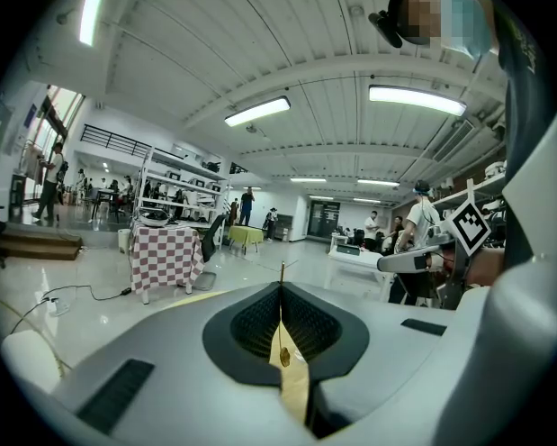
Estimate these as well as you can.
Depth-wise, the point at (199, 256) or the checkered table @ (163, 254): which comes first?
The checkered table @ (163, 254)
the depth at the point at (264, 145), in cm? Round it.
344 centimeters
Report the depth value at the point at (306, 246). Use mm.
5891 millimeters
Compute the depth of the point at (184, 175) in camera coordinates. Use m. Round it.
2.99 meters
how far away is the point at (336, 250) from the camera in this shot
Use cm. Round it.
146 centimeters
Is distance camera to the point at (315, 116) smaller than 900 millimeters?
Nope
